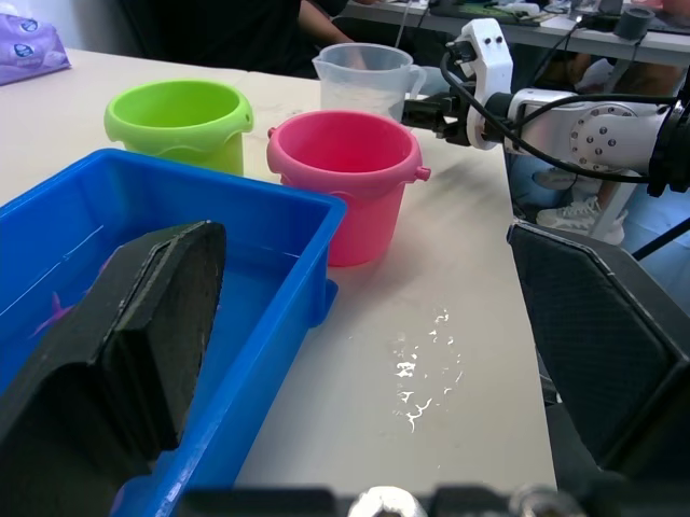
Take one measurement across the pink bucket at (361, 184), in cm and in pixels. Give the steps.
Real size ≈ 12.0 cm
Edge pixels: (317, 112), (393, 234)
Apparent size = √((393 - 317)² + (234 - 112)²) = 144 px
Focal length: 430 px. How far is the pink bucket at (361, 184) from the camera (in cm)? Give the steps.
Distance = focal length · real size / apparent size = 430 · 12.0 / 144 = 35.8 cm
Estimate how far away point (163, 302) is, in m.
0.06
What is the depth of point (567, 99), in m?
0.35
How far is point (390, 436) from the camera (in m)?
0.24
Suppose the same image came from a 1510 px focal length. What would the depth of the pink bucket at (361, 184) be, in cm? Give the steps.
Distance = focal length · real size / apparent size = 1510 · 12.0 / 144 = 125.8 cm
